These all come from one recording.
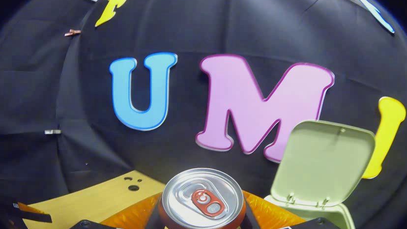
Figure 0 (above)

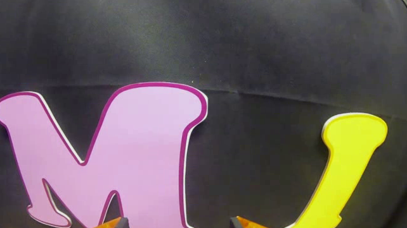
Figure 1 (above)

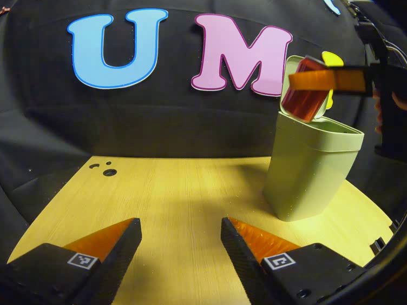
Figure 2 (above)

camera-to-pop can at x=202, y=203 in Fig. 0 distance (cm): 8.2
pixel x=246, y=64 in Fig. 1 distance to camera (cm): 23.9
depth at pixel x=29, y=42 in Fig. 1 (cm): 21.1
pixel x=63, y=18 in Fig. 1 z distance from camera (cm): 21.3
